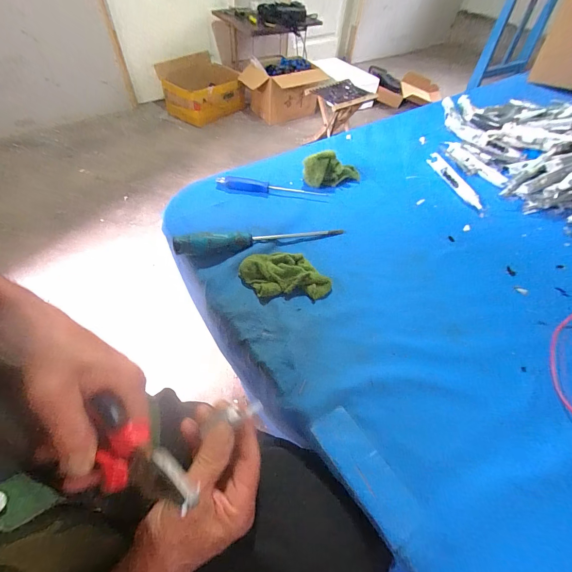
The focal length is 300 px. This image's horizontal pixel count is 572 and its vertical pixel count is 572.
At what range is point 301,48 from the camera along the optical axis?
2.235 m

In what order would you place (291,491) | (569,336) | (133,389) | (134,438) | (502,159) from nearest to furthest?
1. (134,438)
2. (133,389)
3. (291,491)
4. (569,336)
5. (502,159)

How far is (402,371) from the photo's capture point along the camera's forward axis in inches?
13.39

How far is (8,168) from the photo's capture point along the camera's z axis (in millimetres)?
1551

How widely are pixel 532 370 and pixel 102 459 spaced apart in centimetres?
44.2

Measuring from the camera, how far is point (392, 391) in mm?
325

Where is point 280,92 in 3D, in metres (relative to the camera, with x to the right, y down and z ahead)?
(-0.032, -1.199, 1.856)

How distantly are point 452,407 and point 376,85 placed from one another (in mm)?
2374

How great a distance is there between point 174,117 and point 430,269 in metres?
2.112

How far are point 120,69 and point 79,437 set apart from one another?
2300 mm

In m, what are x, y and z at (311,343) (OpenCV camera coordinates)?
(0.030, 0.068, 0.356)

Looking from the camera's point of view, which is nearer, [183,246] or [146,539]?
[146,539]

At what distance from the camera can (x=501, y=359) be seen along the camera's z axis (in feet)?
1.164

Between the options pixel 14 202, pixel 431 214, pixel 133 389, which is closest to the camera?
pixel 133 389

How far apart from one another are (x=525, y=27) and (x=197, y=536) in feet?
6.244

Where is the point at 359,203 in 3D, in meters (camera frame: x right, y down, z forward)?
(0.129, -0.145, 0.529)

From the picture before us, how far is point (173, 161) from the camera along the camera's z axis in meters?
1.699

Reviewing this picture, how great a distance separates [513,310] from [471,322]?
7.2cm

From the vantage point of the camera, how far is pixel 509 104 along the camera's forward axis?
2.338ft

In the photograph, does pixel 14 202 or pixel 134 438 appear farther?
pixel 14 202

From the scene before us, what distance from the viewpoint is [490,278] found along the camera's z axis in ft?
1.435

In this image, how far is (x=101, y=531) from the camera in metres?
0.266

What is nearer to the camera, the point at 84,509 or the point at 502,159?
the point at 84,509
